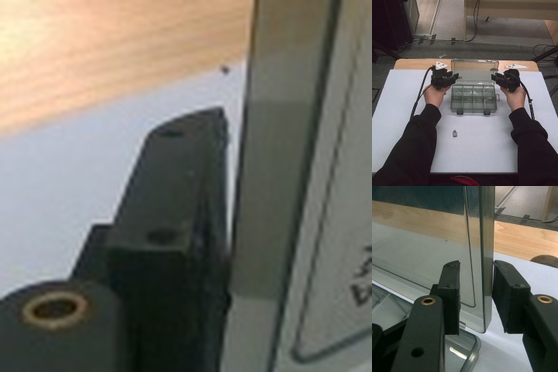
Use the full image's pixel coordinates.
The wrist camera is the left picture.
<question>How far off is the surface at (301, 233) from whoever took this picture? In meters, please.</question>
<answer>About 0.093 meters from the camera.</answer>
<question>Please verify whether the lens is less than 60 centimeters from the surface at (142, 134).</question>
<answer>Yes.</answer>
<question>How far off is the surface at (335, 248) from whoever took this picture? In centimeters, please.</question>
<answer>The depth is 9.8 centimeters.</answer>
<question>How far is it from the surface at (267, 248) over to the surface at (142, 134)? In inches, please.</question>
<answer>Estimated: 5.3 inches.</answer>
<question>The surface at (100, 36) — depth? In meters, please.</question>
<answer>0.285 meters, roughly.</answer>
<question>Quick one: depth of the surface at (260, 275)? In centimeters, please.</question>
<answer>It's 9.7 centimeters away.</answer>
